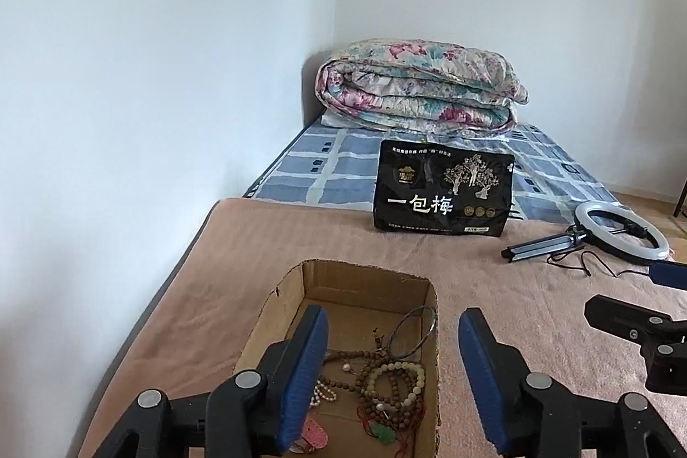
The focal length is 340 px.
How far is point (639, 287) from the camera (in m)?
0.502
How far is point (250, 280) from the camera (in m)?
0.450
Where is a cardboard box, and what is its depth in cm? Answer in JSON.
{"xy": [362, 299], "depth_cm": 42.4}
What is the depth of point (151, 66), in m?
0.334
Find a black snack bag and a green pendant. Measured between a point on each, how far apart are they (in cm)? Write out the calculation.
Black snack bag: pixel (437, 189), depth ≈ 57.0 cm
Green pendant: pixel (384, 434), depth ≈ 27.6 cm
Difference in the image plane ≈ 27.1 cm
Depth difference = 57.0 - 27.6 = 29.4 cm
Straight-line distance = sqrt(difference in the image plane^2 + depth difference^2) = sqrt(27.1^2 + 29.4^2) = 40.0 cm
